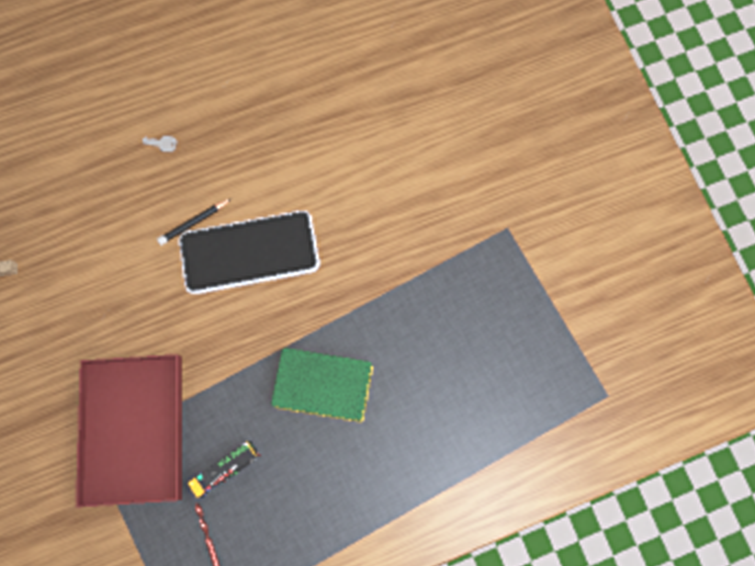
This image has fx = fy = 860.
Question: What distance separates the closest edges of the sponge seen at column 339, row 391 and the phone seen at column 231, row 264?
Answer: ~8.3 cm

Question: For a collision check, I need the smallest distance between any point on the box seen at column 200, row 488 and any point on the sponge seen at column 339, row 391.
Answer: ~4.3 cm

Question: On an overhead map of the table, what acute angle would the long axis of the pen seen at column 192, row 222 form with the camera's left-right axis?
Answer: ~33 deg

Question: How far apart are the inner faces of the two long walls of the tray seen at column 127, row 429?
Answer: ~9.9 cm

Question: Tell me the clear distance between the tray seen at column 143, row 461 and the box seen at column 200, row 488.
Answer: ~1.2 cm

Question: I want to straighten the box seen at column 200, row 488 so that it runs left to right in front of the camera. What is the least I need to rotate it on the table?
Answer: ~35 deg

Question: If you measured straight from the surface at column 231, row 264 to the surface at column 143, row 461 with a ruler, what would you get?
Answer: ~22.8 cm

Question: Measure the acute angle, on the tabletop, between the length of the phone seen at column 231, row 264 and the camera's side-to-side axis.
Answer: ~11 deg

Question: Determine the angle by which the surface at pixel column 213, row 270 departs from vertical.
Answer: ~90 deg

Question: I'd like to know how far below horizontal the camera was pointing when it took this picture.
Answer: ~77 deg

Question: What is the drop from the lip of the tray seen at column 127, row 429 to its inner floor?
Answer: ~1.6 cm

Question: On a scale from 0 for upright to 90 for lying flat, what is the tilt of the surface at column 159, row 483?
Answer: ~90 deg

